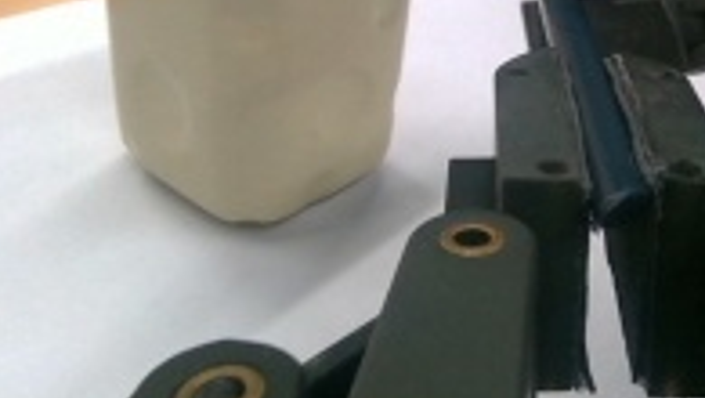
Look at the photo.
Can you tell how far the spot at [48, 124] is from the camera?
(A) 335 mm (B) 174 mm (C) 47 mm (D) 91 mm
(A)
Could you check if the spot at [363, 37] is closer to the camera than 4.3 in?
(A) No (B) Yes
(A)
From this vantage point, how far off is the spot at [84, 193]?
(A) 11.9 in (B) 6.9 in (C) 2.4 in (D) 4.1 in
(A)
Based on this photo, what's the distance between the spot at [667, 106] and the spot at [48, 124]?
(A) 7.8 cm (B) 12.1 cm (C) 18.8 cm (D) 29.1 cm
(D)
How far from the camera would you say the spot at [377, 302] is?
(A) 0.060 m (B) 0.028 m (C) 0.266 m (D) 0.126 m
(C)
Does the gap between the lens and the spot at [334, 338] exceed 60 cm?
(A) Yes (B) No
(B)
